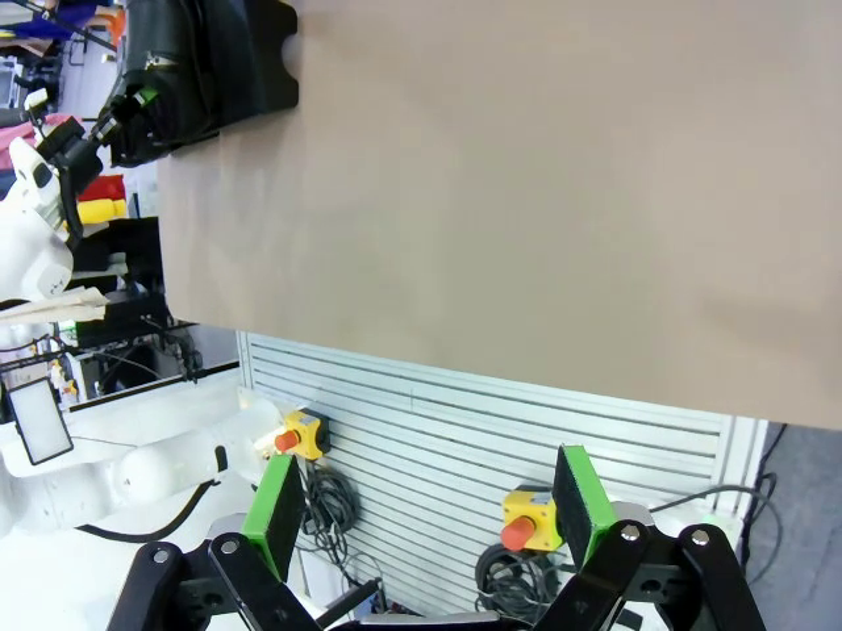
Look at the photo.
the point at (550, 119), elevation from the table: 0.000 m
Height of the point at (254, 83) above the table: 0.071 m
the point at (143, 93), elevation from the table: 0.216 m
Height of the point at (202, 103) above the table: 0.135 m
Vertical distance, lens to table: 0.437 m
